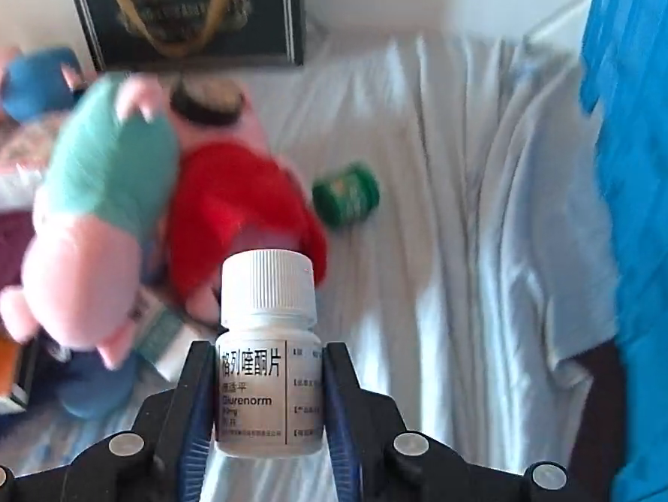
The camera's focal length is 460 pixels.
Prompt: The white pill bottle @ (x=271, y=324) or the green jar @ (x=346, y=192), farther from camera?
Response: Between the white pill bottle @ (x=271, y=324) and the green jar @ (x=346, y=192), the object deeper in the scene is the green jar.

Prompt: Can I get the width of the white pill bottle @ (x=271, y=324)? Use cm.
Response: Width-wise, the white pill bottle @ (x=271, y=324) comes in at 2.6 cm.

